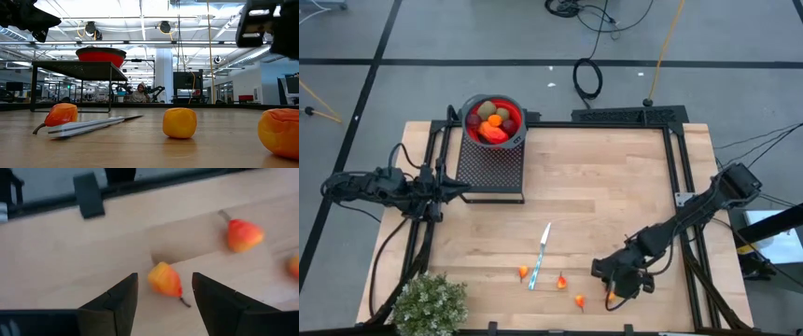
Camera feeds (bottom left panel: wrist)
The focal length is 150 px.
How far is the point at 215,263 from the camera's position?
16.6 cm

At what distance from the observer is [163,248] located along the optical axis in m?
0.167

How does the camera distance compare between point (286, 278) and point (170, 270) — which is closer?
point (170, 270)

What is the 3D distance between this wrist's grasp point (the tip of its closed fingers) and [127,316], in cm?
4.2

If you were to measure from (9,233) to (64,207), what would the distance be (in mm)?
61

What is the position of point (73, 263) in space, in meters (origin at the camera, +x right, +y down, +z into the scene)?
(-0.080, 0.011, 0.155)

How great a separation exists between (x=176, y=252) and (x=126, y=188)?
0.324ft

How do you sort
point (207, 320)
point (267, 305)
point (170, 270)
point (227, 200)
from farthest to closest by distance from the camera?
point (227, 200)
point (170, 270)
point (207, 320)
point (267, 305)

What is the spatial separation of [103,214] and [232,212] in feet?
0.506

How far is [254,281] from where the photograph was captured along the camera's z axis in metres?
0.163

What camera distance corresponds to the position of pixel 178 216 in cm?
17.8

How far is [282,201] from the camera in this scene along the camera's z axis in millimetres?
192

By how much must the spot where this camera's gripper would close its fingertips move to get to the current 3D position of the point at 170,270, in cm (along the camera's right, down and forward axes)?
(0.8, -0.2, 2.9)

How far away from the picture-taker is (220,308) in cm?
7.0

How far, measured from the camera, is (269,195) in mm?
193

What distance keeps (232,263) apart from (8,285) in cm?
23.2

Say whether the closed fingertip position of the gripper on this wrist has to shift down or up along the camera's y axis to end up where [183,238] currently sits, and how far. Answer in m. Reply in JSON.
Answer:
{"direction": "up", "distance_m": 0.034}

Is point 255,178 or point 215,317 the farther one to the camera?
point 255,178

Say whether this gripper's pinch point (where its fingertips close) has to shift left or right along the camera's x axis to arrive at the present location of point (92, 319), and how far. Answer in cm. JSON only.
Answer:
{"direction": "left", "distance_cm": 2.7}

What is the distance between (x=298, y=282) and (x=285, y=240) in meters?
0.050

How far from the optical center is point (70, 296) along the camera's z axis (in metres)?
0.147

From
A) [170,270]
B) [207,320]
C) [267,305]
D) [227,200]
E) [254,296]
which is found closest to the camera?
[267,305]

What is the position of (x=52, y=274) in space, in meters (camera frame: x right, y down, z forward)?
(-0.098, 0.022, 0.151)

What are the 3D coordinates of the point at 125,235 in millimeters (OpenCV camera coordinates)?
(-28, -19, 167)

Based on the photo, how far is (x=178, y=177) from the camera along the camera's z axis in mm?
192

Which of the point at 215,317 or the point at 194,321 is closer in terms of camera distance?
the point at 215,317

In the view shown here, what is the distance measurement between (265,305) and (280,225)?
17.6cm
